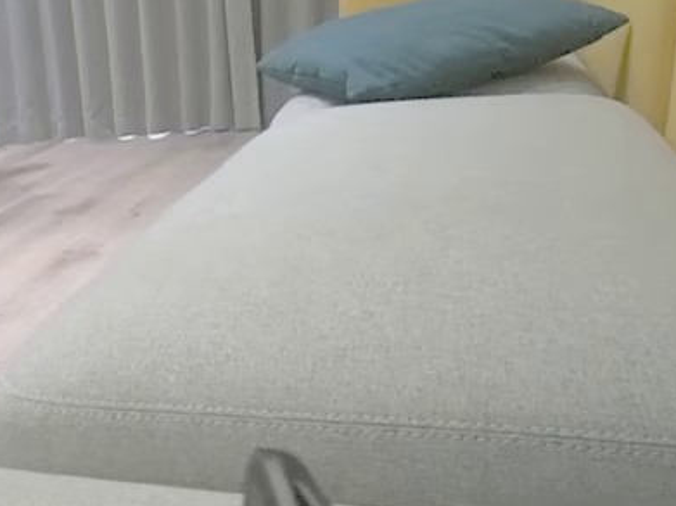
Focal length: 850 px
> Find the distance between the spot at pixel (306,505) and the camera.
98 mm
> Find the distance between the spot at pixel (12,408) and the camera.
544 mm
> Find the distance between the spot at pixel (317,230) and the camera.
756 mm
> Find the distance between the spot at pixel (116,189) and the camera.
2771 mm
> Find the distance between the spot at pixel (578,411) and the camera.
508 mm
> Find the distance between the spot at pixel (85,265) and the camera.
1970 mm
